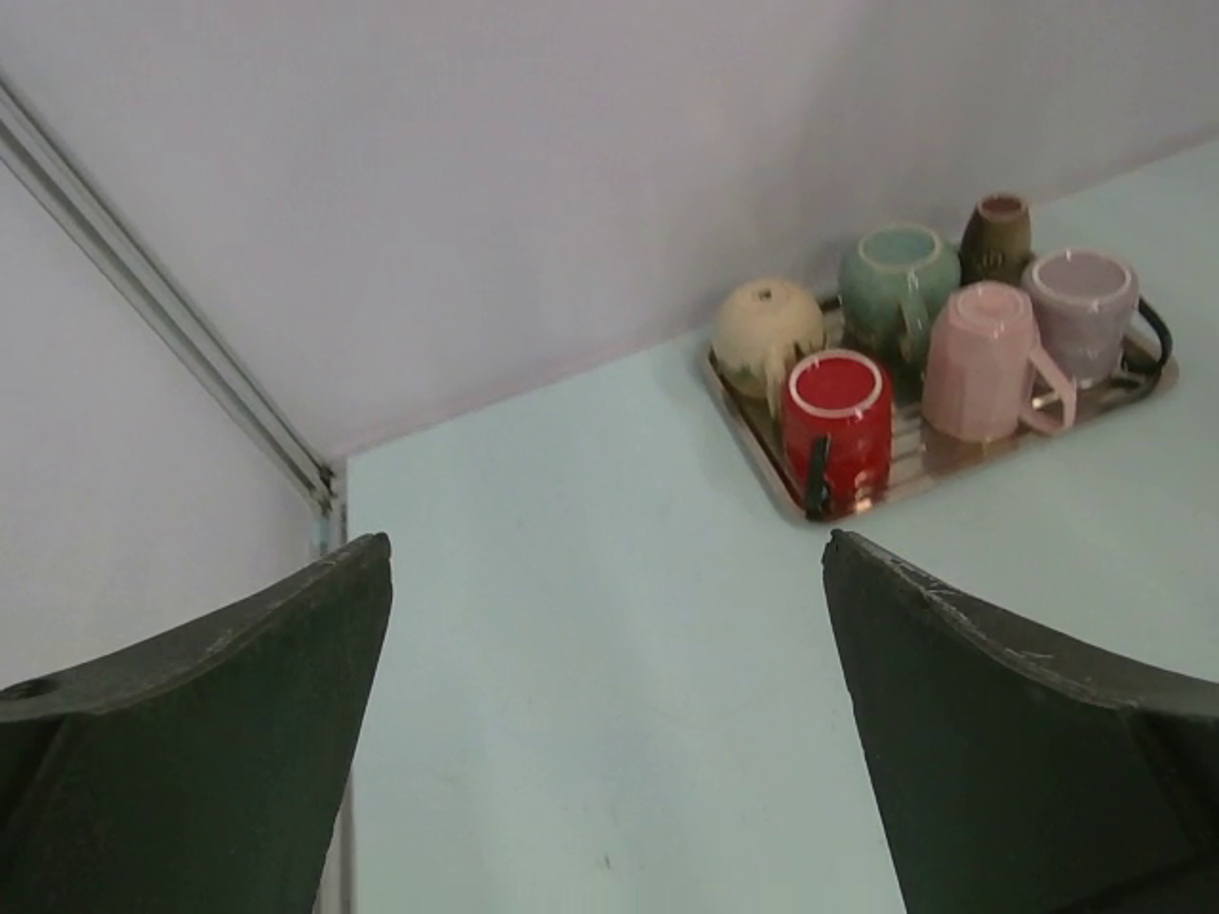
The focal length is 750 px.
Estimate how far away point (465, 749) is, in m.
0.549
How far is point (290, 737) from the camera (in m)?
0.103
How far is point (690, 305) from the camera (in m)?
0.781
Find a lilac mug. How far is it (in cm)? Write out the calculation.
Position in the image: (1080, 290)
Edge pixels: (1068, 248), (1110, 373)
Apparent size = √((1110 − 1068)² + (373 − 248)²) = 132 px
Actual size ≈ 10.9 cm
Depth = focal length × actual size / apparent size = 750 × 10.9 / 132 = 61.9 cm
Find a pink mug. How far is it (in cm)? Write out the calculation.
Position in the image: (987, 357)
Edge pixels: (999, 284), (999, 437)
Apparent size = 437 − 284 = 153 px
Actual size ≈ 12.2 cm
Depth = focal length × actual size / apparent size = 750 × 12.2 / 153 = 59.8 cm
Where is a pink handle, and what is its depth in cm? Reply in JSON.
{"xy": [1039, 357], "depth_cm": 55.1}
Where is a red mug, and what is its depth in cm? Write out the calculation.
Position in the image: (835, 391)
Edge pixels: (837, 349), (837, 505)
Apparent size = 505 − 349 = 156 px
Actual size ≈ 12.5 cm
Depth = focal length × actual size / apparent size = 750 × 12.5 / 156 = 60.1 cm
